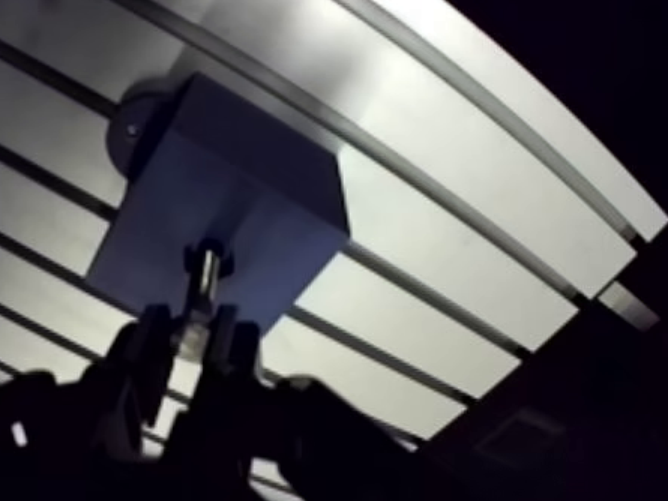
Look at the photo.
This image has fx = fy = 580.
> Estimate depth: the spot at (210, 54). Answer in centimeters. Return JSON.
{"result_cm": 23.5}
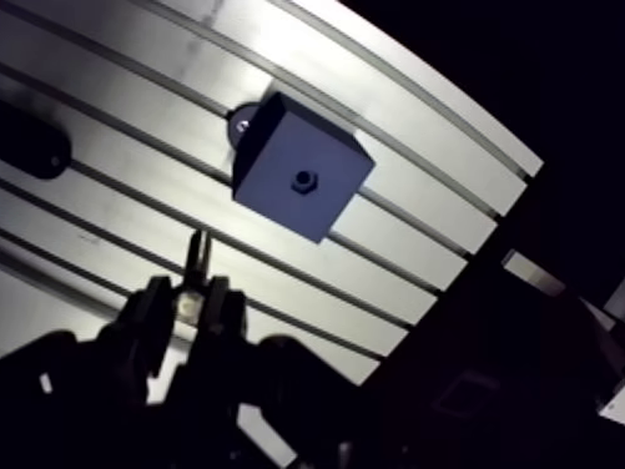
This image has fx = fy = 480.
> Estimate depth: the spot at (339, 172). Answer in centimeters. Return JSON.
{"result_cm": 33.2}
